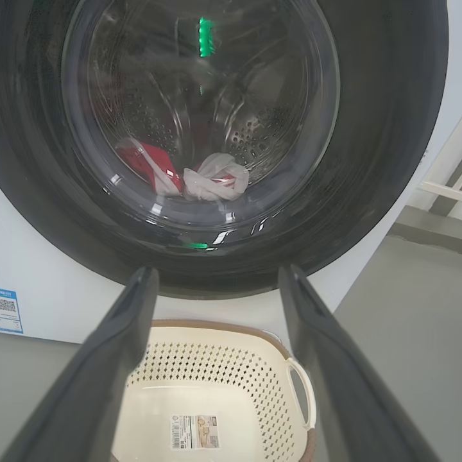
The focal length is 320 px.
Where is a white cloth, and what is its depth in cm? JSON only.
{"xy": [219, 167], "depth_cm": 48.4}
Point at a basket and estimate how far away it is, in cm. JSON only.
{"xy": [210, 406], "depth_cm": 53.8}
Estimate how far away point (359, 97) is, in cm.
32.2
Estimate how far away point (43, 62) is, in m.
0.320
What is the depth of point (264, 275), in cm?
42.3
